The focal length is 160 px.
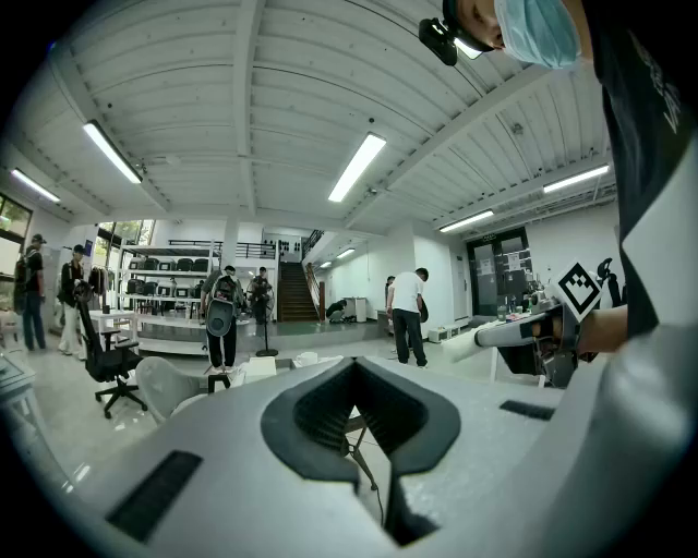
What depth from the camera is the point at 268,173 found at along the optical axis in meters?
2.18

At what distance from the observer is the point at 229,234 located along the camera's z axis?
110.54 inches

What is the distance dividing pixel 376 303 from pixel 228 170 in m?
4.54

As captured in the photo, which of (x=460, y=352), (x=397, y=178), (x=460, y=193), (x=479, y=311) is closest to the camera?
(x=460, y=352)

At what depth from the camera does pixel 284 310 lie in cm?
488.5

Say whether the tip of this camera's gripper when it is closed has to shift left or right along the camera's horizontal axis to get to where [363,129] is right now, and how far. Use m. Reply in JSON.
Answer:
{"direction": "right", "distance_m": 0.139}

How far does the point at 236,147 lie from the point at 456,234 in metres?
5.71

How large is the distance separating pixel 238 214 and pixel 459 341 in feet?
12.93

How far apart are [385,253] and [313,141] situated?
3.30 meters

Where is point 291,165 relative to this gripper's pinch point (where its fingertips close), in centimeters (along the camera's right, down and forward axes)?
(-79.5, -156.0, 176.7)

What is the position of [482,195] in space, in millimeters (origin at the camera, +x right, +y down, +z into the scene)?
(2647, -1664, 2600)

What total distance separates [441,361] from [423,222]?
10.456 feet

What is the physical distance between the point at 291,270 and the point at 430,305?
166.19 inches

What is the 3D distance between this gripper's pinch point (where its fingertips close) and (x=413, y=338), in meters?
2.47

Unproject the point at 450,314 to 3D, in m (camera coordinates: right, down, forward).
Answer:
(2.648, 0.967, 3.938)

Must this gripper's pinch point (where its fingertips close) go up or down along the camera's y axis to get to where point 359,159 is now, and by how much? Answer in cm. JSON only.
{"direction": "up", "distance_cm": 132.6}

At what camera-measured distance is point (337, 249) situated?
5.31 metres

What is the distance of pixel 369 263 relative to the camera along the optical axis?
16.806ft

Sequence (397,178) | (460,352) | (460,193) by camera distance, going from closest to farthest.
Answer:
(460,352), (397,178), (460,193)

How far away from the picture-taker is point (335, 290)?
19.300ft

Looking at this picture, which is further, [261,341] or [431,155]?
[261,341]

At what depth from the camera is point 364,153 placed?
1456mm

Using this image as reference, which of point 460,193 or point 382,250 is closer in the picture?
point 460,193

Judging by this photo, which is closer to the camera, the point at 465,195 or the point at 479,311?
the point at 465,195

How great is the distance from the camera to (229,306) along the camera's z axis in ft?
6.07

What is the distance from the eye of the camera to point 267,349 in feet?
9.22

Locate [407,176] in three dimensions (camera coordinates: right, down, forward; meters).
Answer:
(0.819, -1.488, 2.111)
